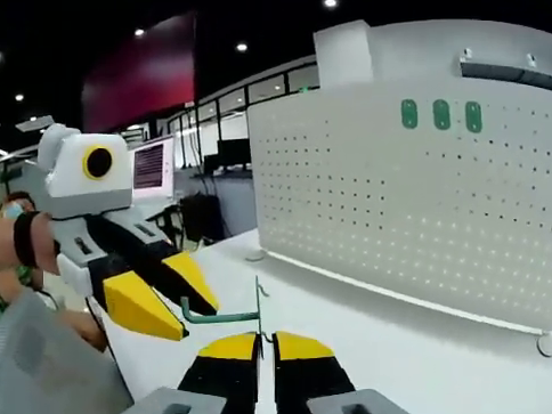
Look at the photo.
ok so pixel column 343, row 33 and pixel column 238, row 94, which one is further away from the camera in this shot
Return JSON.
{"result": "pixel column 238, row 94"}
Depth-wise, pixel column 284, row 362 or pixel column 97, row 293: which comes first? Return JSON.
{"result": "pixel column 284, row 362"}
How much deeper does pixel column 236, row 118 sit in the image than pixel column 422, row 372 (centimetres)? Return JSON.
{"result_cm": 454.0}
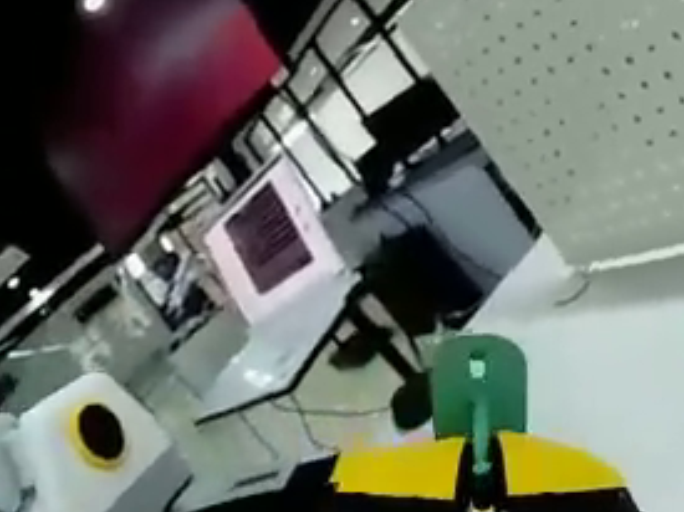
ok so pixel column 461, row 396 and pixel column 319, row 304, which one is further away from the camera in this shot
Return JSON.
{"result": "pixel column 319, row 304"}
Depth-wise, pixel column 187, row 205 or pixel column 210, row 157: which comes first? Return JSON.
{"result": "pixel column 210, row 157"}
